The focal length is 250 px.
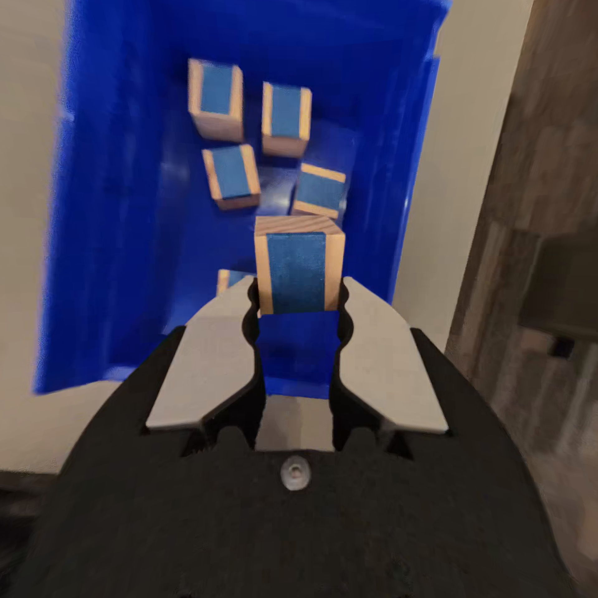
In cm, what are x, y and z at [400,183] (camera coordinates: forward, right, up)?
(17.5, 7.0, 8.0)

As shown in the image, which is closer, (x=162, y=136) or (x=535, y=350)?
(x=162, y=136)

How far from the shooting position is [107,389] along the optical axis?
0.25 metres

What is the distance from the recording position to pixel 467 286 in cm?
107.8

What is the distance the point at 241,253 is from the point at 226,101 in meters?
0.12

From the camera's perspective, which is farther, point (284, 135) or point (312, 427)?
point (312, 427)

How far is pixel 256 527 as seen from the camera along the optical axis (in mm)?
42

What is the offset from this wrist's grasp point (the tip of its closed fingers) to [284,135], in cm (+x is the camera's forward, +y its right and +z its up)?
(6.7, -1.2, 12.8)

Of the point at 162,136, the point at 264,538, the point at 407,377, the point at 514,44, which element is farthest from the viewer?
the point at 514,44

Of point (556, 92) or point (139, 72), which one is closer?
point (139, 72)

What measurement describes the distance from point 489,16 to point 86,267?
0.45m

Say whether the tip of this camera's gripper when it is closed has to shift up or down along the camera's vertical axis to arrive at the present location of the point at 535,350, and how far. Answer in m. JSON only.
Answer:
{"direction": "down", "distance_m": 0.248}

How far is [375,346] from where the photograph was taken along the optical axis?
3.31 inches

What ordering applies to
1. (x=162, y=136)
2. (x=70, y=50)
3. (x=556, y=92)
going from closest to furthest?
(x=70, y=50) → (x=162, y=136) → (x=556, y=92)

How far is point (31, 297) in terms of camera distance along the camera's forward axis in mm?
233

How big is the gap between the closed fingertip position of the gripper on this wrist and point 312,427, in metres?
0.21

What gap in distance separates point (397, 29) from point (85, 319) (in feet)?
0.97

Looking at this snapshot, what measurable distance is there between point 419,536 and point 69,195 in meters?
0.21

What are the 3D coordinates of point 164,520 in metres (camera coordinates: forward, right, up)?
(0.043, -0.023, -0.038)

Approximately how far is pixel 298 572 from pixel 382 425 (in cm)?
3.4

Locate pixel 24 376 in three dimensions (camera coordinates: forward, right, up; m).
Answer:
(0.239, -0.261, -0.073)

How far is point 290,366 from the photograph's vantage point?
26.5 centimetres

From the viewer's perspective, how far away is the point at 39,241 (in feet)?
0.75

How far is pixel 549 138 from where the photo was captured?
104.4 cm

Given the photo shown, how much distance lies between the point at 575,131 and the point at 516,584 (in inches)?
66.69

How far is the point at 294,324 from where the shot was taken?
26.9cm

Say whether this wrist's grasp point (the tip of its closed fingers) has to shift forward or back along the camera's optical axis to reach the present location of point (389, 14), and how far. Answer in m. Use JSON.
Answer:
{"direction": "forward", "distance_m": 0.024}
